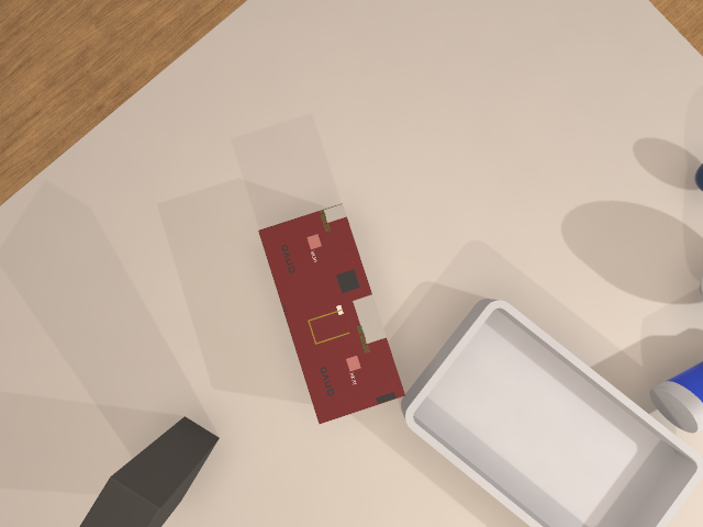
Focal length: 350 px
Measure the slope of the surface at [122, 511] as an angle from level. 0 degrees
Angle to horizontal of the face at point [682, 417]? 90 degrees
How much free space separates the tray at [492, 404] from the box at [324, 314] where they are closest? 14 millimetres
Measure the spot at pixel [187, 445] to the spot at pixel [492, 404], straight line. 304 millimetres
